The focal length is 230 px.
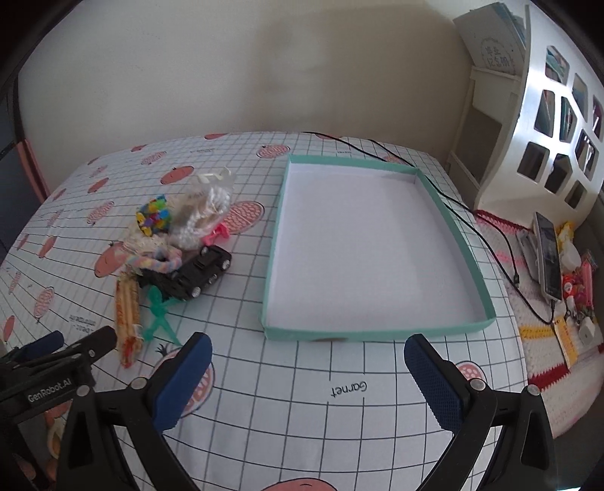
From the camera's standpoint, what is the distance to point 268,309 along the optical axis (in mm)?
213

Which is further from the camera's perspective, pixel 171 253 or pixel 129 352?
pixel 171 253

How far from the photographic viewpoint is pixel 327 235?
27.5cm

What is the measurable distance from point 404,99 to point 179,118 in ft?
2.15

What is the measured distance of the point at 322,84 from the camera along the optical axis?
1.492 ft

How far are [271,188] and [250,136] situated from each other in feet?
0.84

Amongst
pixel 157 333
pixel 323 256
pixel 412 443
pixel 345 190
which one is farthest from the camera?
pixel 345 190

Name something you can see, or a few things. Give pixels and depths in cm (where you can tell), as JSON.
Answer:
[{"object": "crocheted mat", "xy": [559, 340]}, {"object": "phone", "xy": [547, 261]}, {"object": "black toy car", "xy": [202, 272], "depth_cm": 20.5}, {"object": "fruit-print grid tablecloth", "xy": [340, 416], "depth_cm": 15.6}, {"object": "teal-rimmed tray", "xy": [453, 232], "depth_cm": 26.4}, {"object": "pastel fuzzy twist", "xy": [151, 263], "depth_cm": 18.6}]

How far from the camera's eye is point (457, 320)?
20.6cm

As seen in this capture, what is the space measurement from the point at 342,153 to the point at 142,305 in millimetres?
437

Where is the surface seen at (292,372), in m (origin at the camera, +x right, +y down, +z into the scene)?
(-0.012, 0.088, 0.178)

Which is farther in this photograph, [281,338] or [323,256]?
[323,256]

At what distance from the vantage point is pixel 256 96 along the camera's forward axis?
49.2cm

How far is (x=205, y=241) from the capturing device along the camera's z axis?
23.0cm

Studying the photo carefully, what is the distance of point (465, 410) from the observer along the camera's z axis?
0.05 m

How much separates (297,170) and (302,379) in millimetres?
314

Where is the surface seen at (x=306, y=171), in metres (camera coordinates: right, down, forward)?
(0.001, -0.159, 0.364)

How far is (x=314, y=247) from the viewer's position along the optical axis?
26.2 centimetres
